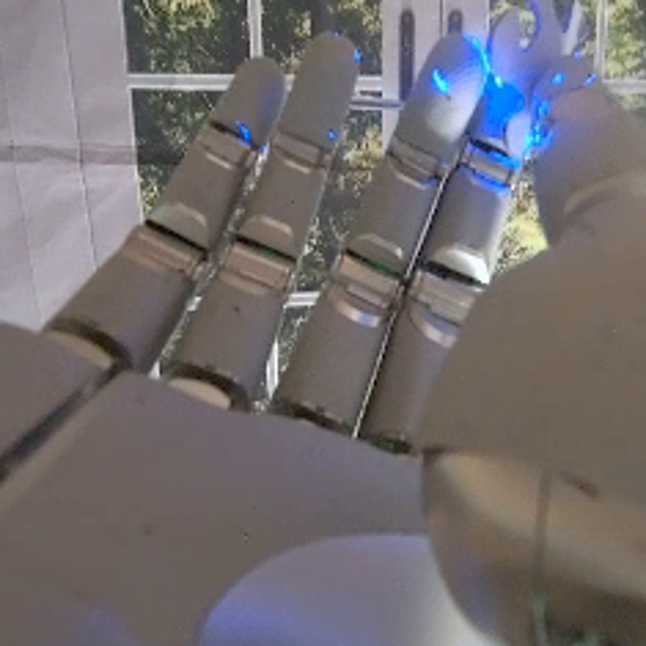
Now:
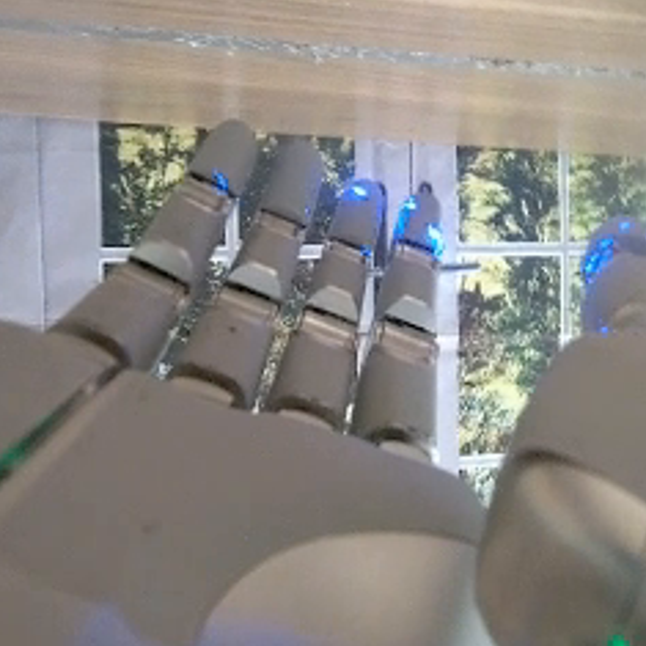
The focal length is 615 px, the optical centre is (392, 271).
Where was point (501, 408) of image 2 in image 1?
[521, 245]
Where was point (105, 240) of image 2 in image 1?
[132, 65]
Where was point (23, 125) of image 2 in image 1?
out of view
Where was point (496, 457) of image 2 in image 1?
hidden
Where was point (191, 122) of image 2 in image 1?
out of view
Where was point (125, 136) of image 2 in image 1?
out of view
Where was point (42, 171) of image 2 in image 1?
out of view
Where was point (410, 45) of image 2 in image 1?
out of view
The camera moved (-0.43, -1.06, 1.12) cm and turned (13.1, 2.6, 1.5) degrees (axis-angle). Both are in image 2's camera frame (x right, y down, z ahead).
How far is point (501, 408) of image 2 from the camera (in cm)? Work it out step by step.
Match in image 1: (521, 245)
Lens distortion: small, but non-square pixels can throw off triangulation
Depth by eye ≈ 62.1 cm
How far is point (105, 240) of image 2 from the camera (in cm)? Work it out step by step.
Match in image 1: (132, 65)
Lens distortion: small, but non-square pixels can throw off triangulation
Depth by eye ≈ 55.6 cm
